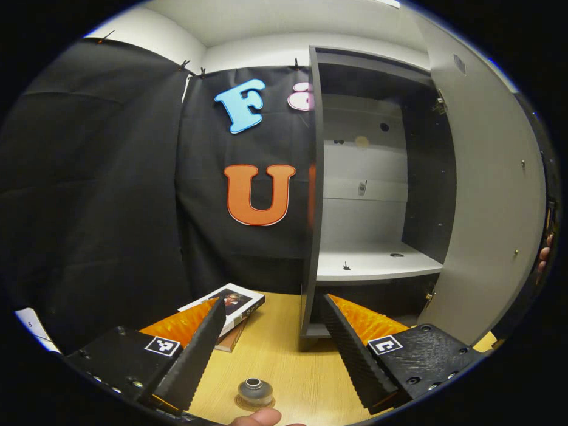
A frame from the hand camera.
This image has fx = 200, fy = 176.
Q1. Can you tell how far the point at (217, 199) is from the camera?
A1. about 0.807 m

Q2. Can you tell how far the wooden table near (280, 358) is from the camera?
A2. about 0.408 m

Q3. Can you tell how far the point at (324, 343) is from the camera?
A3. about 0.475 m

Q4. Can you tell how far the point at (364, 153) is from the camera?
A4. about 0.568 m

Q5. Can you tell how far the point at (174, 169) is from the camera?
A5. about 0.763 m

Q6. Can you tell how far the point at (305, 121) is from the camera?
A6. about 0.768 m

